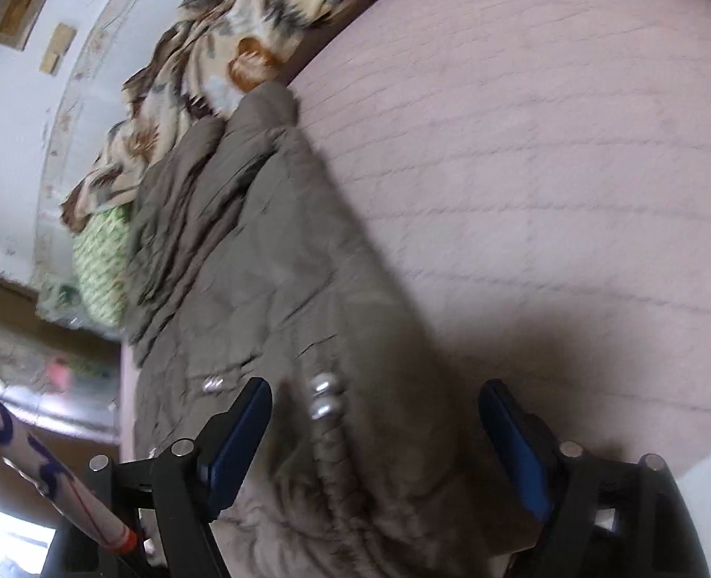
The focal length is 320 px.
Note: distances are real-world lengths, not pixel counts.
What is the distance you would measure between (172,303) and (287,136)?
27.1cm

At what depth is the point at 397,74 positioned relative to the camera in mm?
246

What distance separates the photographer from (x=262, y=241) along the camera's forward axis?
0.217 meters

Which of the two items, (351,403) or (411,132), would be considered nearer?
(351,403)

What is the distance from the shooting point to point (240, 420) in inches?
3.47

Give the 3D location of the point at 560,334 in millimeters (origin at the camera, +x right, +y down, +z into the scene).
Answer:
(78, 17, 104)

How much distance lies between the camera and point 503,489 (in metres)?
0.099

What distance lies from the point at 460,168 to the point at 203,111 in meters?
0.613

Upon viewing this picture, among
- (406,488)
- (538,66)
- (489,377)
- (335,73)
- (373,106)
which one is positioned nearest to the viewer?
(406,488)

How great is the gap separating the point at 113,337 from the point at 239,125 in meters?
1.312

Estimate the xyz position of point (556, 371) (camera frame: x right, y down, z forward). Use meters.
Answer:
(0.075, 0.031, 0.101)

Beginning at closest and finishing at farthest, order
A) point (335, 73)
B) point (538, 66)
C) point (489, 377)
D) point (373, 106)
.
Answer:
point (489, 377), point (538, 66), point (373, 106), point (335, 73)

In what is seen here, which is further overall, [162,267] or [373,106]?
[162,267]

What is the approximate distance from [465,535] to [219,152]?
0.398 metres

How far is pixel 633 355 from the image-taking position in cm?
8.1

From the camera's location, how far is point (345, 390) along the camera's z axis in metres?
0.129

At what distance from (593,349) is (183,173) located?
0.416 metres

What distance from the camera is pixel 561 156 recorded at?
0.394ft

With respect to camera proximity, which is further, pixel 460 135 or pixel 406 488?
pixel 460 135

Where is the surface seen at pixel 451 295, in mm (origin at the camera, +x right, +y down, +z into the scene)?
(45, 3, 145)

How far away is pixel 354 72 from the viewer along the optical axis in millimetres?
314

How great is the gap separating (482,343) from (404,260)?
0.214 feet

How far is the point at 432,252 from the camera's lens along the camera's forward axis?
0.160m
